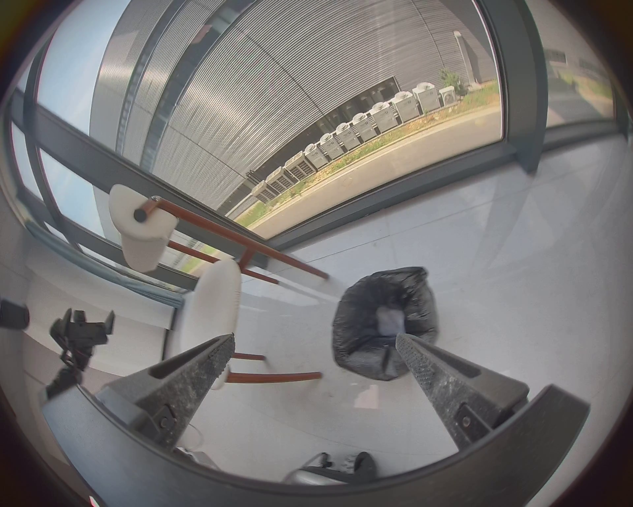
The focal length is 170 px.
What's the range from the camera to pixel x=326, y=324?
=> That's 687 millimeters.
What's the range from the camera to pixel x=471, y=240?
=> That's 456 millimeters.
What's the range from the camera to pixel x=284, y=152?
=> That's 594 millimeters.
